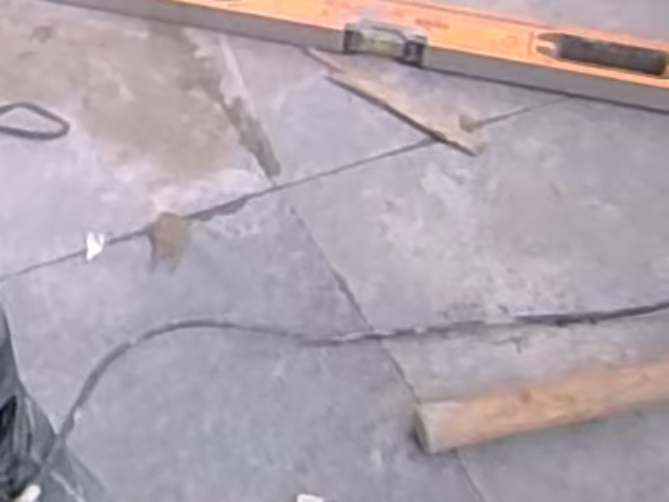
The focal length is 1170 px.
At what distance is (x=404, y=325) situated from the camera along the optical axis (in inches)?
35.57

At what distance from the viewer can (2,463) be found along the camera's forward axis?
639 mm

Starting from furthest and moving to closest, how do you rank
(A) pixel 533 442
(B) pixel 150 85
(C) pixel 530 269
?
1. (B) pixel 150 85
2. (C) pixel 530 269
3. (A) pixel 533 442

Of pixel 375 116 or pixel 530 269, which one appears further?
pixel 375 116

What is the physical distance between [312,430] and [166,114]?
0.345 meters

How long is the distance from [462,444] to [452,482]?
0.101 ft

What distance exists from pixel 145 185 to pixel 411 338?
0.854ft

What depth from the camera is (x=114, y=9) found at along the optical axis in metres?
1.116

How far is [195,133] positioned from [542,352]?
0.354 meters

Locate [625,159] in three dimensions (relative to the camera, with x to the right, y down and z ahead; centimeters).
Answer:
(25.0, -7.9, 102.6)

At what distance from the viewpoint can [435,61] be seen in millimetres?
1103

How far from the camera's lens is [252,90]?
1.068 m

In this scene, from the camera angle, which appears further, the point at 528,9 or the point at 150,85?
the point at 528,9

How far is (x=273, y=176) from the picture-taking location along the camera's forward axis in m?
1.003

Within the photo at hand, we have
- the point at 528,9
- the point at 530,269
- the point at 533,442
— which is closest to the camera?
the point at 533,442

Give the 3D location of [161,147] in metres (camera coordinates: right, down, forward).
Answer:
(-0.149, -0.089, 1.008)

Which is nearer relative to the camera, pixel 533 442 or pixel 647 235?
pixel 533 442

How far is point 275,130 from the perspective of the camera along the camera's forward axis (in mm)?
1043

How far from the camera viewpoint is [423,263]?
951 mm

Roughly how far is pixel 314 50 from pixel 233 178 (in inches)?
7.30

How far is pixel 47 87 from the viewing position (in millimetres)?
1055

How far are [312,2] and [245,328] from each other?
387mm

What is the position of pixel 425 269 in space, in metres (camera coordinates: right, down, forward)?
(0.072, 0.015, 0.945)
